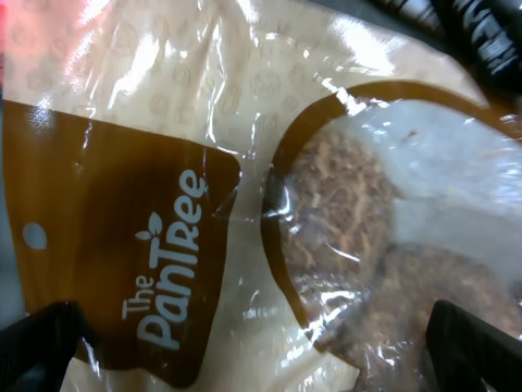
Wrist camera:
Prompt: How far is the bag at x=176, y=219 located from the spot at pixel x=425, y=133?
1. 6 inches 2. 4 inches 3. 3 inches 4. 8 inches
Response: 3.

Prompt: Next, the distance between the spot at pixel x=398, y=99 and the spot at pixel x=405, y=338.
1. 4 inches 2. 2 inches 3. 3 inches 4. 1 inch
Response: 3.

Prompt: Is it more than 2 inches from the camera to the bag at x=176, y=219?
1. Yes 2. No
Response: 1.

